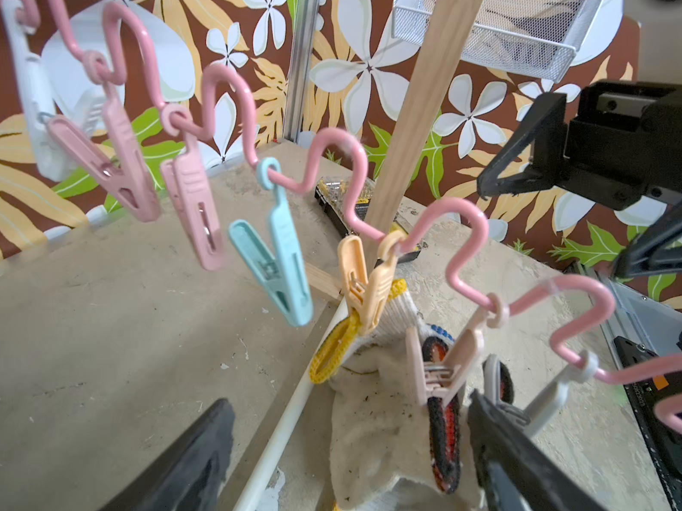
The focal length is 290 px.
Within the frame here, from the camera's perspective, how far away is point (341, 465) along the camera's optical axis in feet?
0.708

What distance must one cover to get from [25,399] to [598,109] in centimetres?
45.7

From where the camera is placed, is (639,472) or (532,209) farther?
(532,209)

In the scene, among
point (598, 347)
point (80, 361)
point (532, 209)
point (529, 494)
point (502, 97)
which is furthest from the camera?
point (532, 209)

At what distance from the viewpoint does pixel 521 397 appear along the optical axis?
340 mm

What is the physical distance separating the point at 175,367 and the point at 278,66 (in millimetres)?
573

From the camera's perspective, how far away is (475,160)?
1.992 ft

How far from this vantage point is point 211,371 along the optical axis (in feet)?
0.912

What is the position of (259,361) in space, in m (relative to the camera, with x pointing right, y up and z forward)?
(-0.081, -0.099, 0.296)

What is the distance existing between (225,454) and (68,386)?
9.49 inches

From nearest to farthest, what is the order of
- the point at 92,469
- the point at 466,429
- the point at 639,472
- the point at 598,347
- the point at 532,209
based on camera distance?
the point at 466,429 → the point at 92,469 → the point at 639,472 → the point at 598,347 → the point at 532,209

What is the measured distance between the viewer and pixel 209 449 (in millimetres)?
81

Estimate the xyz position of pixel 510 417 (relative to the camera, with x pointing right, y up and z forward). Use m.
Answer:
(0.093, -0.083, 0.154)

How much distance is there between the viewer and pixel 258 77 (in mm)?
566

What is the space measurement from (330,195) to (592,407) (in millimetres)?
459

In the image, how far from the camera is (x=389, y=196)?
263 mm

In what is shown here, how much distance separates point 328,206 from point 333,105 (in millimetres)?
322

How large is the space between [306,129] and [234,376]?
2.026 ft

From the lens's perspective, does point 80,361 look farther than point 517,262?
No

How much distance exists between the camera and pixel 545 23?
0.451m

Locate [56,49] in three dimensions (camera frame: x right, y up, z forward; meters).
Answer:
(-0.276, 0.188, 0.292)

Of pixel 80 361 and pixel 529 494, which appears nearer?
pixel 529 494

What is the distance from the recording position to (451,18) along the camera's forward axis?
175 mm
